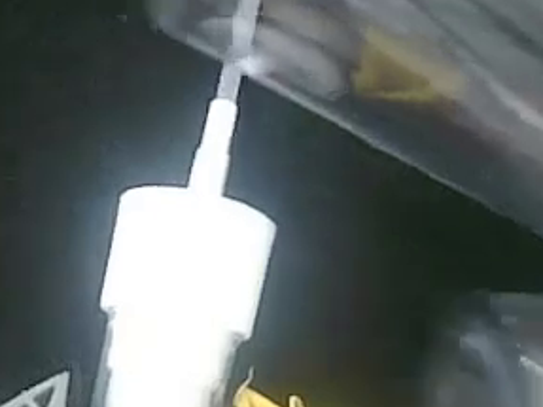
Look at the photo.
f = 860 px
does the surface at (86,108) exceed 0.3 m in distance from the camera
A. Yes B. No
B. No
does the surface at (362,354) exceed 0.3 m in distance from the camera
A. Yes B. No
B. No
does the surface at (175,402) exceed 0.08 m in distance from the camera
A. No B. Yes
B. Yes
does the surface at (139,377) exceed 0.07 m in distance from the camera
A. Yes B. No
A. Yes
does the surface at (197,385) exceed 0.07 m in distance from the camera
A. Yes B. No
A. Yes
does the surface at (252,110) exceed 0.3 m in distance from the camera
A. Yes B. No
B. No
